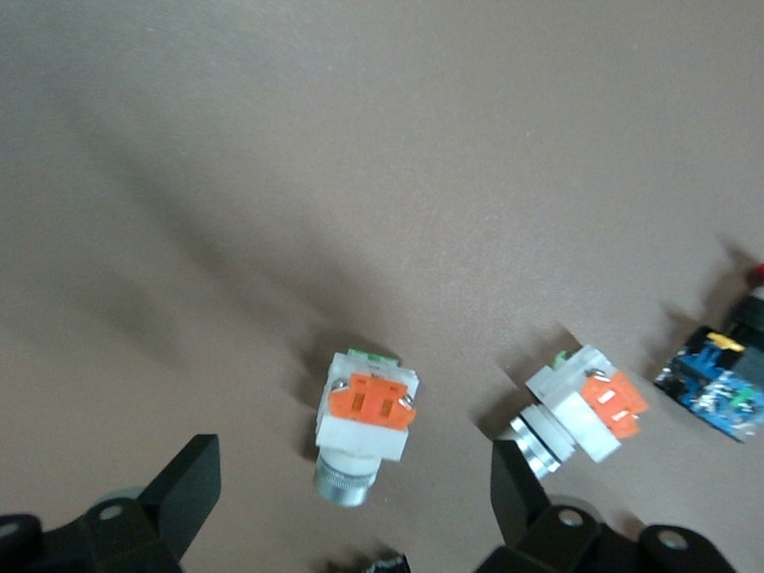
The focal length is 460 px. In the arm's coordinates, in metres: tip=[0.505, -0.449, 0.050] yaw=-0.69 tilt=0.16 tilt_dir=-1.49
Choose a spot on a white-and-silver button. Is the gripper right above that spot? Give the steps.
White-and-silver button: at (363, 418)
Spot straight below the gripper: (353, 433)
Error right in the image ≈ 0.005 m
Error up in the image ≈ 0.007 m
Image right, in the arm's axes = (cos(yaw), sin(yaw)) = (cos(-0.69), sin(-0.69)) = (0.771, -0.637)
Image up, in the arm's axes = (-sin(yaw), cos(yaw)) = (0.637, 0.771)
Move = error right × image right + error up × image up = 0.005 × (0.771, -0.637) + 0.007 × (0.637, 0.771) = (0.008, 0.002) m
Goal = tip + move = (0.505, -0.449) + (0.008, 0.002) = (0.513, -0.447) m
Length of the move = √(0.008² + 0.002²) = 0.008 m
Lined up (within 0.02 m)? 0.008 < 0.02, so yes
